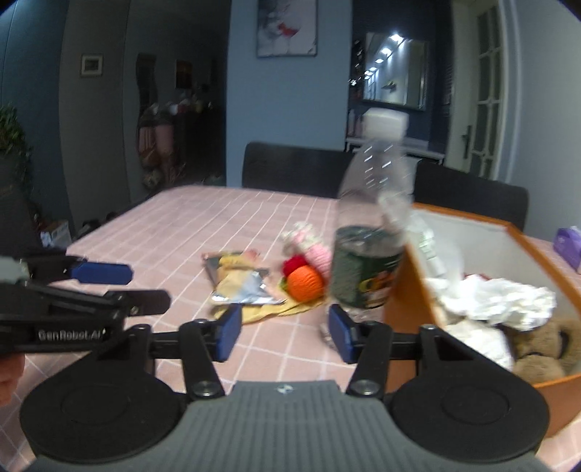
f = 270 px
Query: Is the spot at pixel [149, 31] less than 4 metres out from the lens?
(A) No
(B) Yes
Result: (B) Yes
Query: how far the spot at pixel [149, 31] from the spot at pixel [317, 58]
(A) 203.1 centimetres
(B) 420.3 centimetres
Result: (A) 203.1 centimetres
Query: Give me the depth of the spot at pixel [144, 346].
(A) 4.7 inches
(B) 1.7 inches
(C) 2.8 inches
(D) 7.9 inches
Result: (C) 2.8 inches
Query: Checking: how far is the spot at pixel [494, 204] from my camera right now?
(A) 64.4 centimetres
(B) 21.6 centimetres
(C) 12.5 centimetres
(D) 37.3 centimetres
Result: (A) 64.4 centimetres
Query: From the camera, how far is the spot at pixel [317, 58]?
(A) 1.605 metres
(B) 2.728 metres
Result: (A) 1.605 metres
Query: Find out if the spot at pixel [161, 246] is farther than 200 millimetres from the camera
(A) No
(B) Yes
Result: (B) Yes
